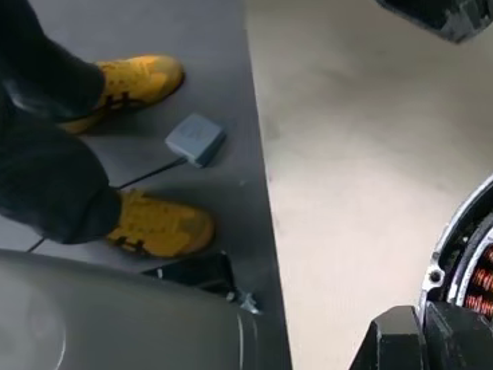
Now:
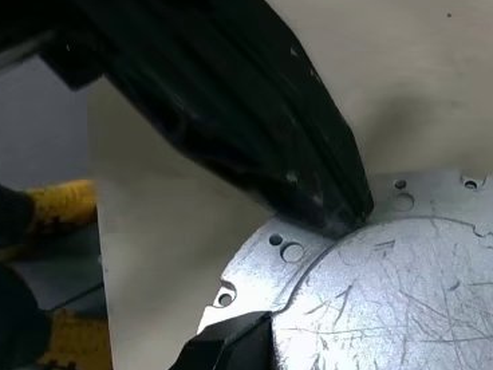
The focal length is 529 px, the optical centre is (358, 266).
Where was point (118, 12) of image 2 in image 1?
out of view
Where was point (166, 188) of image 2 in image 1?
[273, 30]
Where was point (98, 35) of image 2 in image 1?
out of view
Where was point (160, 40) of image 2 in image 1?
out of view
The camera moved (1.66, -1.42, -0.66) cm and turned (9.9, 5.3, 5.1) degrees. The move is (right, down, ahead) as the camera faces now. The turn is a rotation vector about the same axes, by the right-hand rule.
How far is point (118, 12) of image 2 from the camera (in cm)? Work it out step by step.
In image 1: out of view, so can't triangulate
Depth by eye ≈ 8.7 cm
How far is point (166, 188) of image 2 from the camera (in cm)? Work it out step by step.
In image 1: (273, 30)
Lens distortion: small
With the camera's turn undone = (273, 30) rotated by (-9.9, -5.3, -5.1) degrees = (212, 139)
Shift in y = 139 - 188 = -49 px
Pixels from centre = 139 - 266 = -127 px
Depth = (focal length · move down - pixels from centre · move ahead) / shift = (529 · (-1.42) - (-127) · (-0.66)) / (-49) = (-751.18 - 83.82) / (-49) = -835 / (-49) = 17.0 cm
